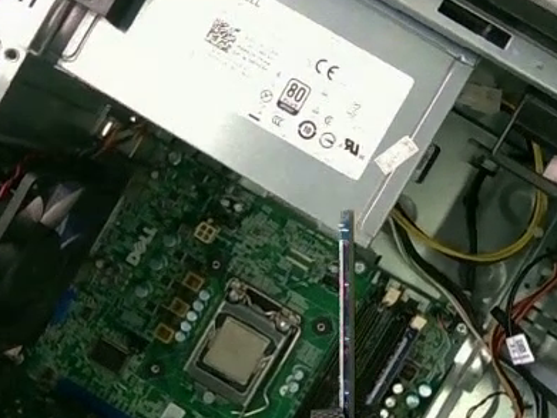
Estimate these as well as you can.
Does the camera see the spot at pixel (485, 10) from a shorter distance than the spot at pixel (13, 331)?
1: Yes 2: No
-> 1
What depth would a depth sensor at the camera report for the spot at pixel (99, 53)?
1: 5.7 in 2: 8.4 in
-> 2
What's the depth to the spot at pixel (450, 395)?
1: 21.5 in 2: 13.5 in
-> 2
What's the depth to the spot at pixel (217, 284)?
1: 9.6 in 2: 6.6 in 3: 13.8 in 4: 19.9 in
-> 3
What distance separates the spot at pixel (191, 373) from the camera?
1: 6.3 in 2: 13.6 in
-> 2
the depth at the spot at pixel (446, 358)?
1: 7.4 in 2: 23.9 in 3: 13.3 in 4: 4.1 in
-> 3
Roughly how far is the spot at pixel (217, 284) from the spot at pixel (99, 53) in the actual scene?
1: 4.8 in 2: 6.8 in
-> 2
